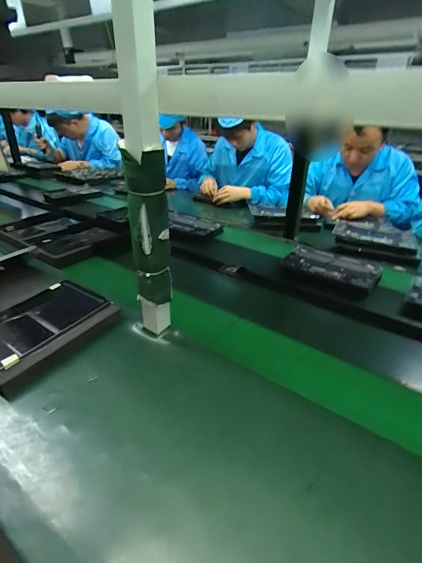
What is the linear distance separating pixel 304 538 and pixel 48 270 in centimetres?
80.9

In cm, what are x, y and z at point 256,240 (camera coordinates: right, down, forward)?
(17.3, -15.5, 122.5)

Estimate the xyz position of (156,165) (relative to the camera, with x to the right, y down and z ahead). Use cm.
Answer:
(-8.5, -18.1, 50.0)

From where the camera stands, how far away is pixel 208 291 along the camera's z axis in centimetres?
93.1

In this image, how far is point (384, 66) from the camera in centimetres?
105.1

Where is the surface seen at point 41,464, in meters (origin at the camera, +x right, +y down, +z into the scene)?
(-0.237, 0.256, 0.449)

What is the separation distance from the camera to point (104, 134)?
2148mm

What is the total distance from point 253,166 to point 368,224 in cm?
61.6

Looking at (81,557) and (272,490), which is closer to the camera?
(81,557)

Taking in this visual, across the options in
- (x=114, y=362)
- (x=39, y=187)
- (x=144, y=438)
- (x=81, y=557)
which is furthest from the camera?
(x=39, y=187)

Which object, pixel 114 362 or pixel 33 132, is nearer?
pixel 114 362

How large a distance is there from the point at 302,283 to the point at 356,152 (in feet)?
2.333

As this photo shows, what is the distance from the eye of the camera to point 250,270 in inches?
37.69

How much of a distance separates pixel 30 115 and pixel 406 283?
2.451 metres

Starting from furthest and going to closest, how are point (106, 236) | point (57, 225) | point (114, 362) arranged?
point (57, 225) > point (106, 236) > point (114, 362)

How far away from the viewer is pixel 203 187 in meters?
1.602

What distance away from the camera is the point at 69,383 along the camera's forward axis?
0.560m

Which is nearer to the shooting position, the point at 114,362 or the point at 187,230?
the point at 114,362

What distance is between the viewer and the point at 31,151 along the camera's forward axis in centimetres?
233.3

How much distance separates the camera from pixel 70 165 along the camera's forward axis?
6.741 ft

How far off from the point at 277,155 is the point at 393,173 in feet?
1.665

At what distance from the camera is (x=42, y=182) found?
1852 millimetres

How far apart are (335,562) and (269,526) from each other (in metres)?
0.076
